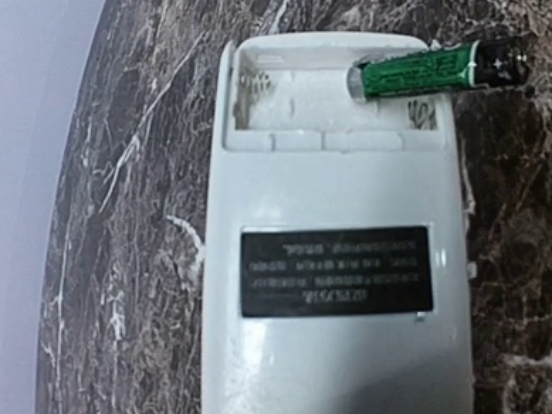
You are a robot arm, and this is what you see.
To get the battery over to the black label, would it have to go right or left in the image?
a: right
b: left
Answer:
b
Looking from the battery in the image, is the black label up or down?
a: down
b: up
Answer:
a
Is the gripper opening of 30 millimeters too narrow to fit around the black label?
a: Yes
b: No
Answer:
b
